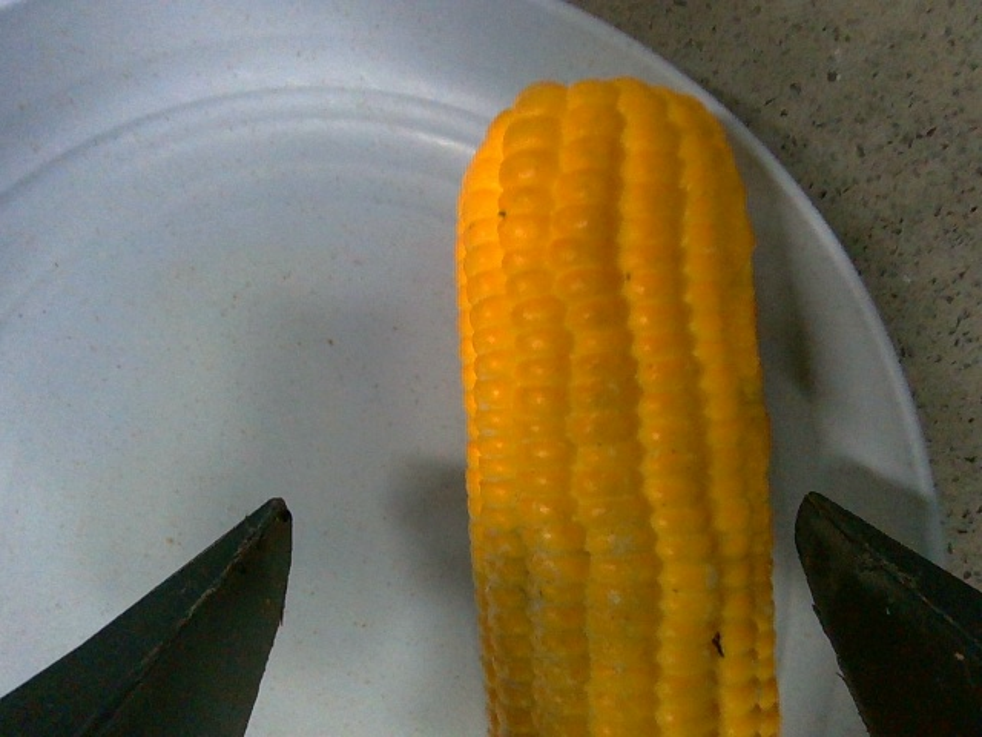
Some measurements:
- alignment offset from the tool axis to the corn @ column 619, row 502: 1.0cm to the right; 1.1cm up
